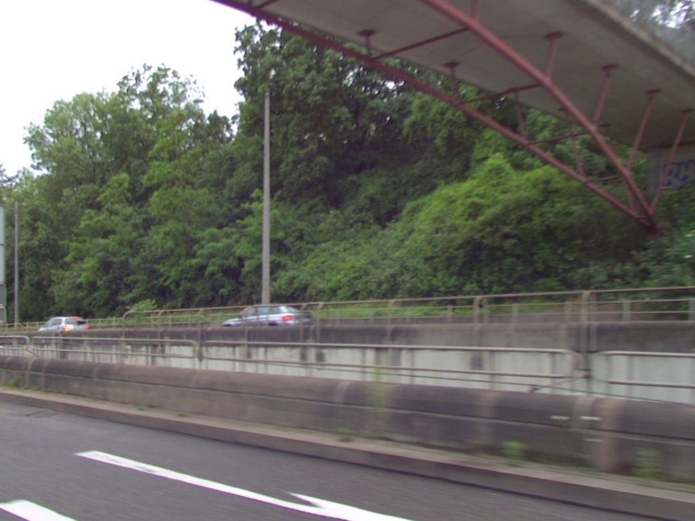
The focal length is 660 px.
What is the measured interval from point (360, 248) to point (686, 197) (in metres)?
13.8

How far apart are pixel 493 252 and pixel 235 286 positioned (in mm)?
16372

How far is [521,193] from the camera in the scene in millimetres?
25794

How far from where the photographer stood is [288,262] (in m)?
35.6

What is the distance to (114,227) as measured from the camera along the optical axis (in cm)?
4198

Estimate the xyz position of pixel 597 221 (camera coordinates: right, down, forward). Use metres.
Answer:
(8.64, -1.26, 25.32)

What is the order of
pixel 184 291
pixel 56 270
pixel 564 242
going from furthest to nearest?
pixel 56 270 > pixel 184 291 > pixel 564 242

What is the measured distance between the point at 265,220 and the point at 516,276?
12358mm

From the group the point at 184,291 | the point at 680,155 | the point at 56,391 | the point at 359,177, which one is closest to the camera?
the point at 56,391

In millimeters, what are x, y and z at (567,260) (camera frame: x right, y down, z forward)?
(7819, 66, 25781)

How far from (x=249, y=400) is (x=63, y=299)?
45.1m

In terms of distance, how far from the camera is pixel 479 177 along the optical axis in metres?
32.0

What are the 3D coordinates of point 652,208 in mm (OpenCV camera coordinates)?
(10115, -1644, 24631)

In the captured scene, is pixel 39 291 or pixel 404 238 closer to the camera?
pixel 404 238

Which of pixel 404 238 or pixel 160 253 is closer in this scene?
pixel 404 238

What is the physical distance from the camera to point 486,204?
89.2 feet

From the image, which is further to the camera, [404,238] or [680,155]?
[404,238]

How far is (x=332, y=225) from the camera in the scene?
36284 millimetres

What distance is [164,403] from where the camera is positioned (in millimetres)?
9511

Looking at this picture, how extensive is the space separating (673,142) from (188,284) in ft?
84.8

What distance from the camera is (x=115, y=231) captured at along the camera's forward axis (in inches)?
1660

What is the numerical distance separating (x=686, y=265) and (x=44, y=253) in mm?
45853

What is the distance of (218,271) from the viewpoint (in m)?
36.9
